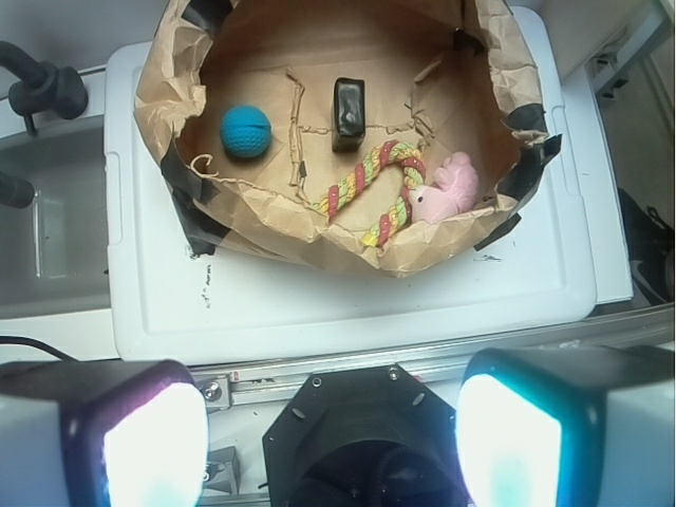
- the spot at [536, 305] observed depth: 290 mm
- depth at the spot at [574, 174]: 299 mm
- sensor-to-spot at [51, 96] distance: 286 mm
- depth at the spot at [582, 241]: 294 mm
